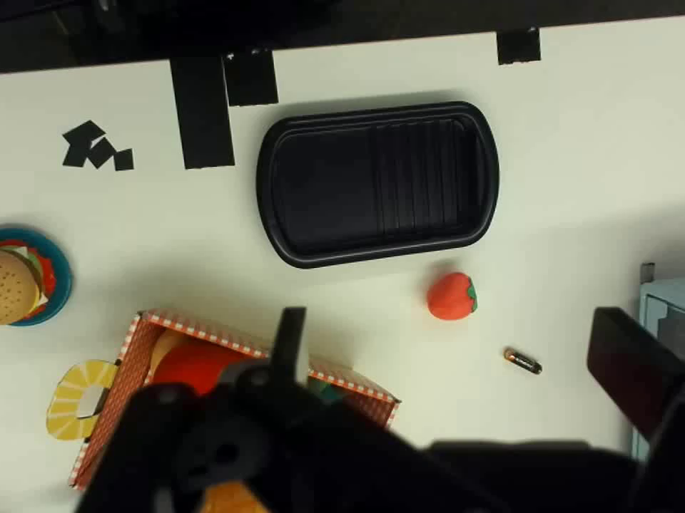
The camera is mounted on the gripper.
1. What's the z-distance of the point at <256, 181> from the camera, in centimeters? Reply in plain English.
Looking through the camera, the point at <256, 181> is about 53.5 cm away.
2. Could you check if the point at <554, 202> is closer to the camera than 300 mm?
no
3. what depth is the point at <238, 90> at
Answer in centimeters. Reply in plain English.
The point at <238, 90> sits 52.8 cm from the camera.
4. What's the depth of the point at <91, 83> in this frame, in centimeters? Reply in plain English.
Relative to the camera, the point at <91, 83> sits at a depth of 50.7 cm.
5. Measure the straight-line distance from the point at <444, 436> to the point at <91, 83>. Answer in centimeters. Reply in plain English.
The point at <444, 436> and the point at <91, 83> are 55.8 cm apart.
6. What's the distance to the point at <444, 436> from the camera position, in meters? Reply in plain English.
The depth of the point at <444, 436> is 0.650 m.
